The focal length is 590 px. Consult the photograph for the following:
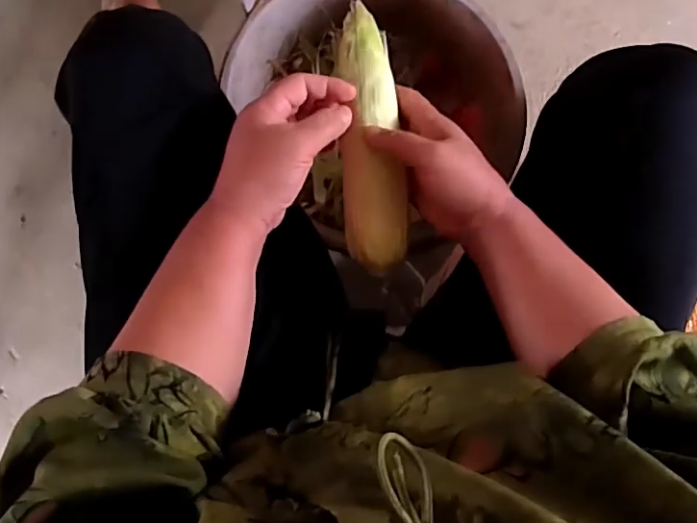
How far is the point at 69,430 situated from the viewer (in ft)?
1.08

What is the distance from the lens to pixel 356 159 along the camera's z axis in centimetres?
47.6

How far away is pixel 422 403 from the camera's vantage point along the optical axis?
34.9 centimetres

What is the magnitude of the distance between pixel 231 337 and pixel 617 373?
0.25 metres

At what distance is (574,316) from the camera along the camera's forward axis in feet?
1.29

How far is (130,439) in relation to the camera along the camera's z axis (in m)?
0.33

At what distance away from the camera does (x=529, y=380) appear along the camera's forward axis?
0.34m

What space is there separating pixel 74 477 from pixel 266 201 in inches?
9.04

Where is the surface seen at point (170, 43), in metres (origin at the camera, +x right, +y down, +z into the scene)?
(-0.156, -0.187, 0.475)

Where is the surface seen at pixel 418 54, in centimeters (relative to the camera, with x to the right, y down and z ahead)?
(8.7, -25.6, 70.2)

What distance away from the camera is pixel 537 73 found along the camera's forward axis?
90.2cm

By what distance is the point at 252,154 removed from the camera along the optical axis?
416 millimetres

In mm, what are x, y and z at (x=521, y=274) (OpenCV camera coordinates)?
(124, 11, 414)

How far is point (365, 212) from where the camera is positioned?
48.0cm
